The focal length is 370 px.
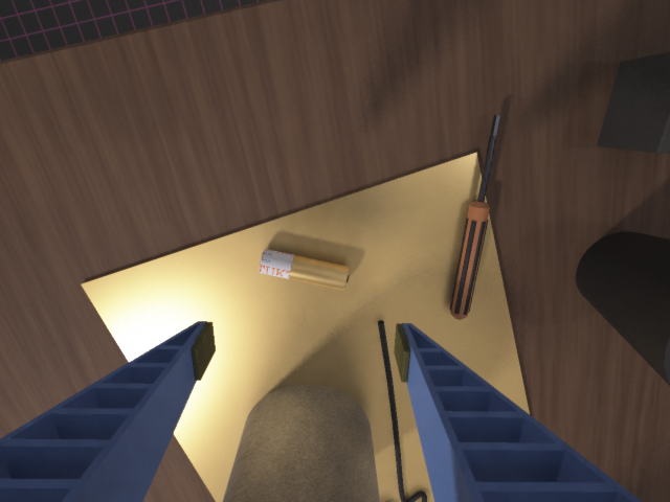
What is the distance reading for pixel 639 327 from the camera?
0.565 ft

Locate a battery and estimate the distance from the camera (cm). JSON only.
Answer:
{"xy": [304, 269], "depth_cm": 21.0}

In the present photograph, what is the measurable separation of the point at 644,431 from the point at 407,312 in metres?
0.21

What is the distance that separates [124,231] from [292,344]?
0.403 feet

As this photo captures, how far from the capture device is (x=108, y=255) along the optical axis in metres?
0.22

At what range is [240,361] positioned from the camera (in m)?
0.25

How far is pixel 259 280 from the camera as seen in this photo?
0.745ft

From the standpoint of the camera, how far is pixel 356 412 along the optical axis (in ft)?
0.82

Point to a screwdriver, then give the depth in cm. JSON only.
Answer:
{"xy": [473, 238], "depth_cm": 20.8}

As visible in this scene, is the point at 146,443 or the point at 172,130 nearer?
the point at 146,443

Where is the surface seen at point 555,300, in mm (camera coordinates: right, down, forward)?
(139, 31, 236)

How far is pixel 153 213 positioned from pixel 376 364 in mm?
167

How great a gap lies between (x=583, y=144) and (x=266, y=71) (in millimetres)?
175

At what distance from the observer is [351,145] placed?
0.20 meters

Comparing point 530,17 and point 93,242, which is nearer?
point 530,17

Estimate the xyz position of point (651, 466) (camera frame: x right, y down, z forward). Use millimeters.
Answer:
(241, 164, 284)

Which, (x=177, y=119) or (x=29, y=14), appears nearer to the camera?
(x=177, y=119)

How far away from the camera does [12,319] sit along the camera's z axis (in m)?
0.24

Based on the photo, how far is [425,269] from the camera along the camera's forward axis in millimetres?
225
